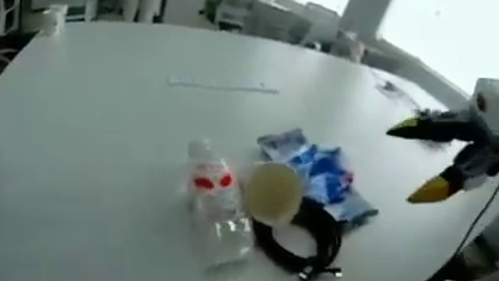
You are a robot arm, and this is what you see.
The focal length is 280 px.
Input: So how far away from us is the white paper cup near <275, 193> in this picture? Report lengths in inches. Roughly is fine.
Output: 12 inches
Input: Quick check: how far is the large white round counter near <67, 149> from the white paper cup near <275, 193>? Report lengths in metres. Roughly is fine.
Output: 0.31 metres
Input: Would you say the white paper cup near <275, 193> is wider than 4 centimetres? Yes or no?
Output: yes
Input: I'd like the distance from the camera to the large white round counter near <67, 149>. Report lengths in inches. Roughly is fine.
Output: 13 inches
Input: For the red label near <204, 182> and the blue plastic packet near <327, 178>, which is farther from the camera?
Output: the blue plastic packet
